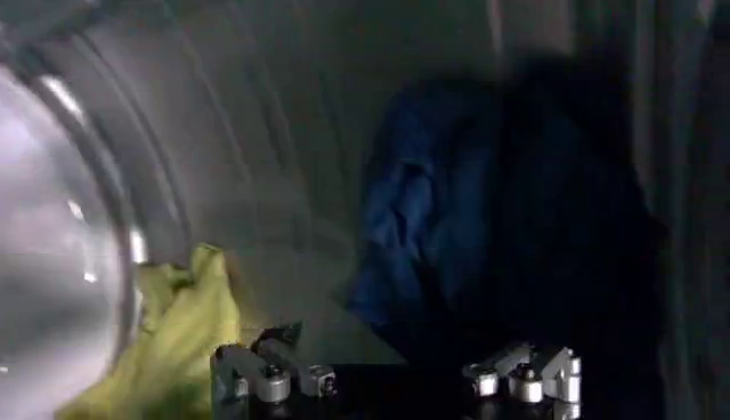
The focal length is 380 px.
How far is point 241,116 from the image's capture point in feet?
0.86

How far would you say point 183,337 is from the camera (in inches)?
11.03

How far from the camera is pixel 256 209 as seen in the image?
276mm

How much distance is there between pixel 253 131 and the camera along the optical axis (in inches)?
10.34

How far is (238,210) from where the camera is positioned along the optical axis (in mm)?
283

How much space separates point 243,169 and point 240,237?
0.173ft

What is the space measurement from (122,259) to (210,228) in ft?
0.35

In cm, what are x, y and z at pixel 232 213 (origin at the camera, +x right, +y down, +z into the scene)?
(-10.1, 0.3, 28.7)

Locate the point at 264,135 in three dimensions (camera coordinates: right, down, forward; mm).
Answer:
(-70, -52, 260)

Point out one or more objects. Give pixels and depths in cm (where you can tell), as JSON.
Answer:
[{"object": "yellow-green garment", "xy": [183, 336], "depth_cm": 28.0}, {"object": "navy garment", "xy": [457, 241]}]

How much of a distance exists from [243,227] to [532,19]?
0.23 m

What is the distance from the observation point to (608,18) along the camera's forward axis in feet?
0.51

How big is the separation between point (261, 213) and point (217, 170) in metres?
0.05

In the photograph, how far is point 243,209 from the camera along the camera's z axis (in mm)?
282

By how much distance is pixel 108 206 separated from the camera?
1.096 ft
